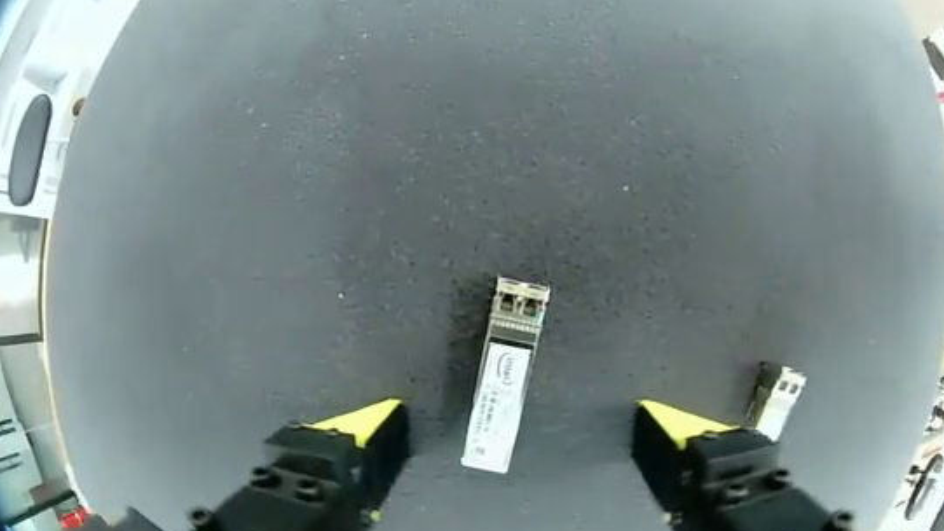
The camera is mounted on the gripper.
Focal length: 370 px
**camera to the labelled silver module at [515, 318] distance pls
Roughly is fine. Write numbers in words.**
Ten centimetres.

